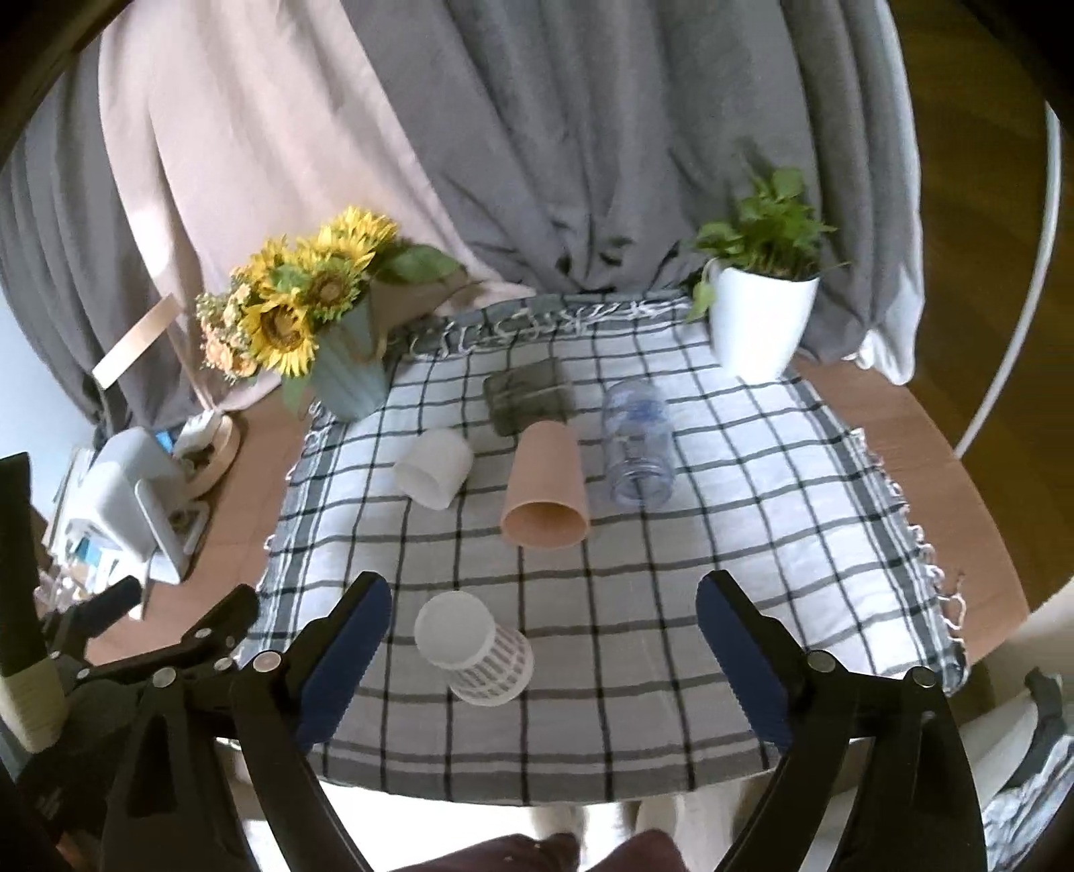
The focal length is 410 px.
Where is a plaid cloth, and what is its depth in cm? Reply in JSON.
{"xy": [672, 569], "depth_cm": 33.7}
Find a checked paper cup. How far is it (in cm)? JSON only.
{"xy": [474, 650], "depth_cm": 22.9}
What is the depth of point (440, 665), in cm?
22.7
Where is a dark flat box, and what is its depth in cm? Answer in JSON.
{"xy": [529, 402], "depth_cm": 47.7}
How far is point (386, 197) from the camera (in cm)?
44.3
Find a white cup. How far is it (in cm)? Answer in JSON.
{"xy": [435, 468], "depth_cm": 37.8}
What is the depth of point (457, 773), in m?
0.244
